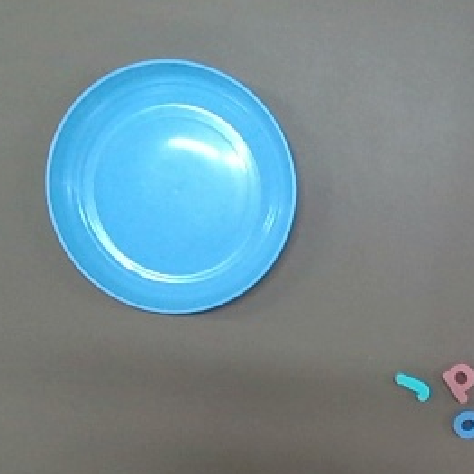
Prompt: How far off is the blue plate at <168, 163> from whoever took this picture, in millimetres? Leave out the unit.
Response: 574

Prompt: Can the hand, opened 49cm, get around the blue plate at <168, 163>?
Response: Yes.

